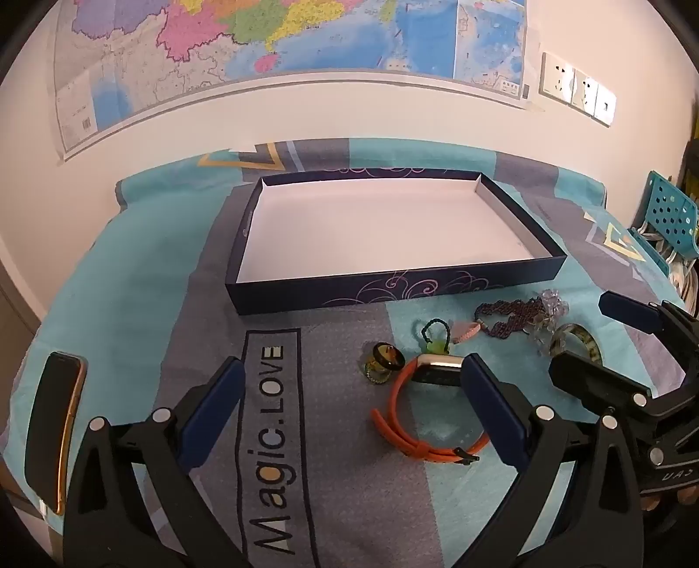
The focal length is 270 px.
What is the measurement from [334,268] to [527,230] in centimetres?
21.8

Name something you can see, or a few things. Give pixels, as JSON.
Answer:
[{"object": "phone", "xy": [54, 428]}]

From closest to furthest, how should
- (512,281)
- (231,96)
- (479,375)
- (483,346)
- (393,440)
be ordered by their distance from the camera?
1. (479,375)
2. (393,440)
3. (483,346)
4. (512,281)
5. (231,96)

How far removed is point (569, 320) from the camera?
18.1 centimetres

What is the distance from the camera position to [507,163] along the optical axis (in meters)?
0.383

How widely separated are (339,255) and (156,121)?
40.1 cm

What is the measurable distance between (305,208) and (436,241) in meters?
0.146

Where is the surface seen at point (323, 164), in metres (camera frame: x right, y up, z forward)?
(-0.043, 0.176, 0.376)

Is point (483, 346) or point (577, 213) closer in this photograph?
point (483, 346)

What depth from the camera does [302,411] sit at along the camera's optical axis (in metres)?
0.139

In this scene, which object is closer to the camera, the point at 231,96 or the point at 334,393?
the point at 334,393

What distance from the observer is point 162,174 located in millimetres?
341

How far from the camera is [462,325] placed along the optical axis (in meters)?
0.182

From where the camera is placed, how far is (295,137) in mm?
361

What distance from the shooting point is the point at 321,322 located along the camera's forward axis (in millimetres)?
185

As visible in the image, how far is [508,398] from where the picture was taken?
7.3cm

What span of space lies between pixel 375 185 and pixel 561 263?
0.758ft

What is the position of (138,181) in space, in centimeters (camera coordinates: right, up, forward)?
(-37.4, 17.6, 33.6)
